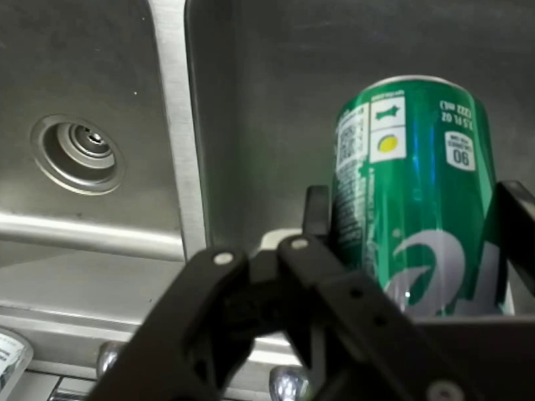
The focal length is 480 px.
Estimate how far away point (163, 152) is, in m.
0.564
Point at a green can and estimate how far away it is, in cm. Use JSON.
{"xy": [416, 151], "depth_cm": 14.5}
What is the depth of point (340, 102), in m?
0.493
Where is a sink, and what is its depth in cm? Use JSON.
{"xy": [175, 77], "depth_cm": 35.2}
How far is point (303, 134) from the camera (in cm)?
51.8
